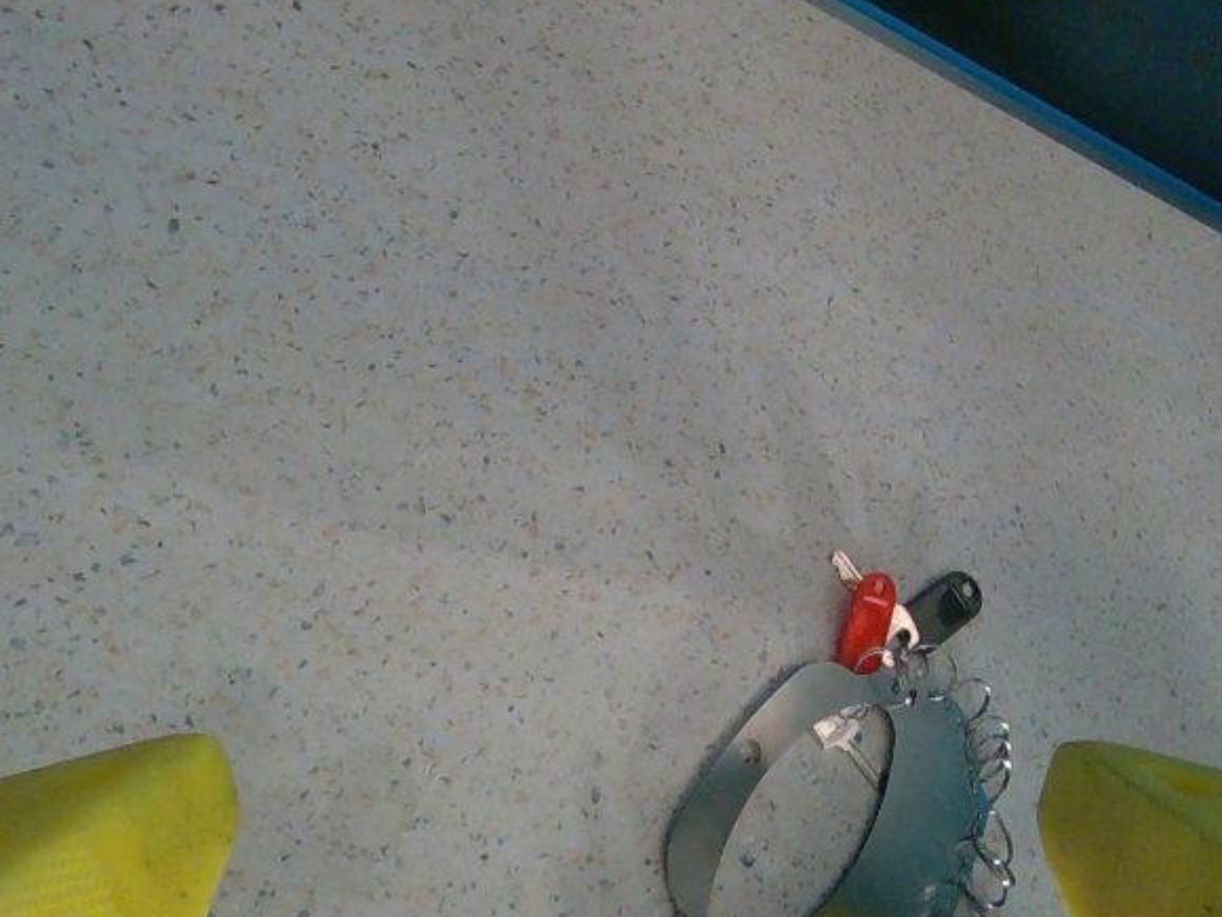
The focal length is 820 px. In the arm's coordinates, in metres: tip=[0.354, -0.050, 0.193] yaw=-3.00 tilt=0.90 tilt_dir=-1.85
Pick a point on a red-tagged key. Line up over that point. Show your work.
Red-tagged key: at (873, 601)
Going straight down, the gripper lands at: (364, 761)
Offset right in the image ~ 0.196 m
Offset up in the image ~ 0.063 m
Image right, in the arm's axes = (cos(yaw), sin(yaw)) = (cos(-3.00), sin(-3.00)) = (-0.990, -0.141)
Image up, in the arm's axes = (-sin(yaw), cos(yaw)) = (0.141, -0.990)
Move = offset right * image right + offset up * image up = 0.196 * (-0.990, -0.141) + 0.063 * (0.141, -0.990) = (-0.185, -0.090) m
Goal = tip + move = (0.354, -0.050) + (-0.185, -0.090) = (0.169, -0.140) m
Distance to move = sqrt((-0.185)**2 + (-0.090)**2) = 0.206 m
Lined up before moving (within 0.02 m)? 0.206 >= 0.02, so no
